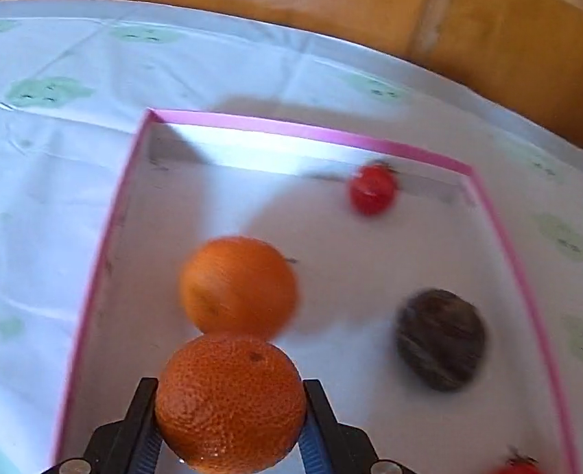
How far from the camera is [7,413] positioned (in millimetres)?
116

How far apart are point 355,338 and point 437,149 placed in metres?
0.185

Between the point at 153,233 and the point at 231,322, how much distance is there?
71mm

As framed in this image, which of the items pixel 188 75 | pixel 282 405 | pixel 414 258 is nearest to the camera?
pixel 282 405

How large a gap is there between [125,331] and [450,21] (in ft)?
1.390

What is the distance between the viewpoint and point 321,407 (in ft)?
0.319

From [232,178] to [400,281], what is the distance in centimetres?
9.9

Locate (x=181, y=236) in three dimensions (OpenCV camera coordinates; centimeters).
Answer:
(-4.9, -0.1, 18.3)

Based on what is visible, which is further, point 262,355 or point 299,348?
point 299,348

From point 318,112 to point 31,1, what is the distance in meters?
0.392

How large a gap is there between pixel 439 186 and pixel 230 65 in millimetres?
182

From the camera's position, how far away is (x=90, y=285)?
125 millimetres

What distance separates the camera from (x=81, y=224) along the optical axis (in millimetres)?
179

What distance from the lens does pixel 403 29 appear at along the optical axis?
400 millimetres

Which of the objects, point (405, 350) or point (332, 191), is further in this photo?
point (332, 191)

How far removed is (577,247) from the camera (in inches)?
10.94

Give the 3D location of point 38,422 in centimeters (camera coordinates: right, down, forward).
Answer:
(-8.7, 6.4, 11.8)

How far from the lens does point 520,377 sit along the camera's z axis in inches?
6.68

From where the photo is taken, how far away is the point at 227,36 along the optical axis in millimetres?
348

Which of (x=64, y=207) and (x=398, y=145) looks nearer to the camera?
(x=64, y=207)

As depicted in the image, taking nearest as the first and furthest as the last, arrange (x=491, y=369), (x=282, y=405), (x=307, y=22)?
1. (x=282, y=405)
2. (x=491, y=369)
3. (x=307, y=22)

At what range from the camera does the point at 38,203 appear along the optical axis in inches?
7.18

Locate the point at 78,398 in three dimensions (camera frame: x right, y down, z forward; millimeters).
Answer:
(-63, 48, 108)
